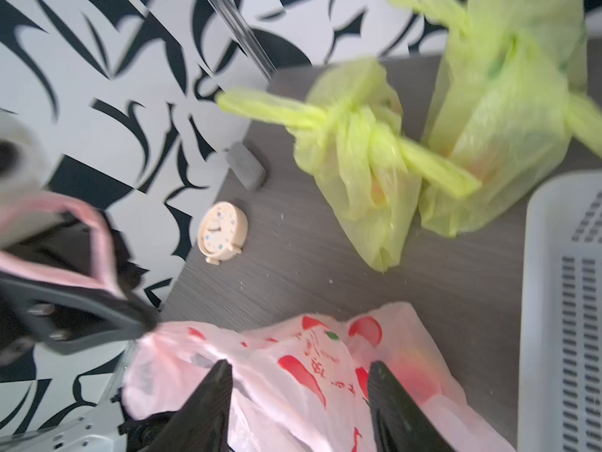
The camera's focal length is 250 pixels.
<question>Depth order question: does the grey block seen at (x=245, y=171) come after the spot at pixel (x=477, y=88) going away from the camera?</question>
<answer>yes</answer>
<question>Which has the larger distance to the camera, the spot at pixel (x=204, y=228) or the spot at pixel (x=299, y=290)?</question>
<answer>the spot at pixel (x=204, y=228)</answer>
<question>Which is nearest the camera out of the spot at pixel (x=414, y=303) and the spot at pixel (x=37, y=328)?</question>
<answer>the spot at pixel (x=37, y=328)</answer>
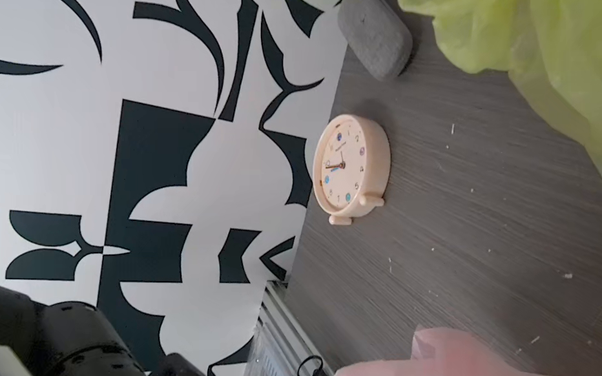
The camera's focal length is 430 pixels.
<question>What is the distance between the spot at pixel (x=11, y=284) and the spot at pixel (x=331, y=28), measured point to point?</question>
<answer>59.2cm</answer>
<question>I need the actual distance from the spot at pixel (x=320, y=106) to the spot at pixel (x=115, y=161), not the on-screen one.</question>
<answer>33.5cm</answer>
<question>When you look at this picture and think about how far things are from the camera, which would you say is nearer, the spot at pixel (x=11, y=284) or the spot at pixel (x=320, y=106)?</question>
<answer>the spot at pixel (x=11, y=284)</answer>
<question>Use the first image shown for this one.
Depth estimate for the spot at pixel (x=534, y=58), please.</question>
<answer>21.2cm</answer>
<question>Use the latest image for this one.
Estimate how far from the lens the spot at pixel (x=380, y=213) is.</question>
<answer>54.8cm</answer>
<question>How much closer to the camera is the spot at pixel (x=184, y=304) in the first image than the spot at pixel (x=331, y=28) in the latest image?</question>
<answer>9.8cm</answer>
